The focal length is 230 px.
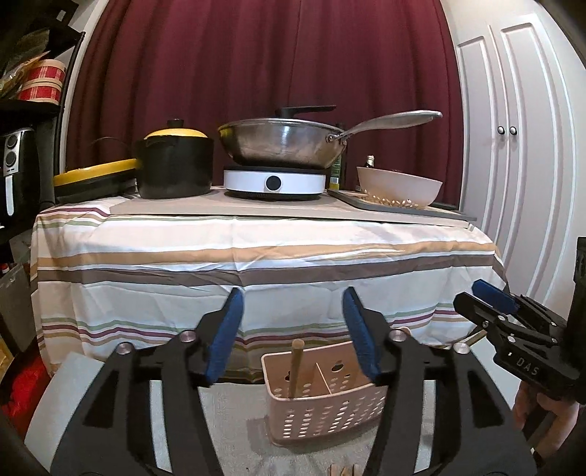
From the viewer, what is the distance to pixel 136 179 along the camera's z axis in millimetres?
464

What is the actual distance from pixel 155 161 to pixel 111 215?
0.160 m

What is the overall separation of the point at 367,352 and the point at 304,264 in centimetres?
28.6

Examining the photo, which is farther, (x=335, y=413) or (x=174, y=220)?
(x=174, y=220)

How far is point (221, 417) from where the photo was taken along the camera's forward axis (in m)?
0.235

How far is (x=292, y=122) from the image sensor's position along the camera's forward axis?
1.271 feet

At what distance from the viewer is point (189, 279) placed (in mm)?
342

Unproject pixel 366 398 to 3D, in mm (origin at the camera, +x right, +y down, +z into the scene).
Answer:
(78, 173, 186)

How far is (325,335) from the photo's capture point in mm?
410

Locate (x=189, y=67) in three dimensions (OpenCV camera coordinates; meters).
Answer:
(-0.421, -0.685, 0.649)

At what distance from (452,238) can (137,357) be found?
544 mm

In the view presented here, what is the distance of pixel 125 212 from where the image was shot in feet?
1.227

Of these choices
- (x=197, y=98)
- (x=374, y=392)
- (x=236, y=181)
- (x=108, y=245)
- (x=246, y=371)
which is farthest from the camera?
(x=197, y=98)

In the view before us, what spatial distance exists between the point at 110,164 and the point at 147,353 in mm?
581

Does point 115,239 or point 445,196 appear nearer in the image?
point 115,239

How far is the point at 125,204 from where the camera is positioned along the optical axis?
1.349 feet

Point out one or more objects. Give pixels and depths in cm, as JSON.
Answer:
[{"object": "striped counter", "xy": [256, 264], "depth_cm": 34.9}]

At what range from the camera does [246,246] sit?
35.5 cm
